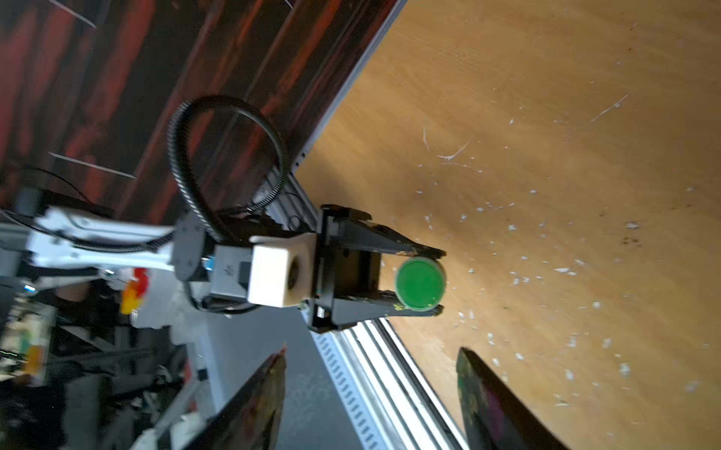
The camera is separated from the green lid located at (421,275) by 16.5 cm.
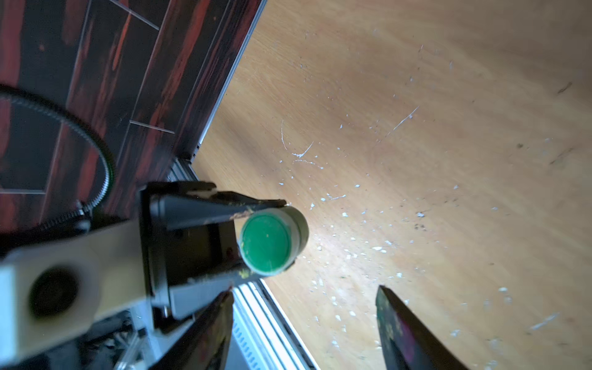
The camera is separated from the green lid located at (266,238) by 10.6 cm.
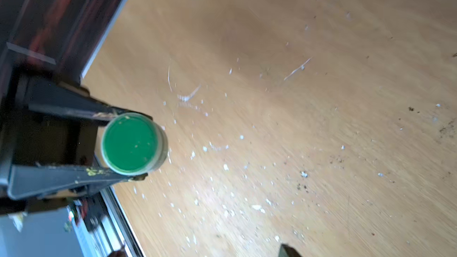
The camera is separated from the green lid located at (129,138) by 12.7 cm.
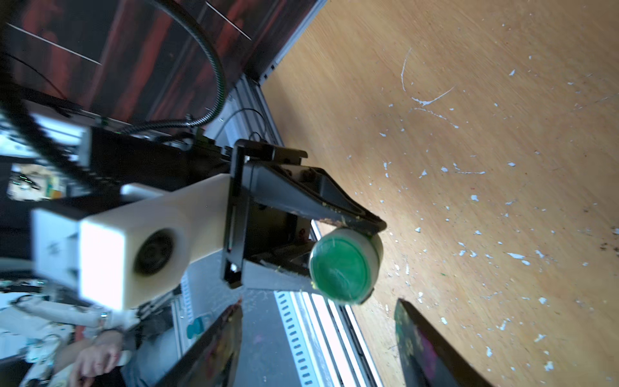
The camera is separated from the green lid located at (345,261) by 10.4 cm.
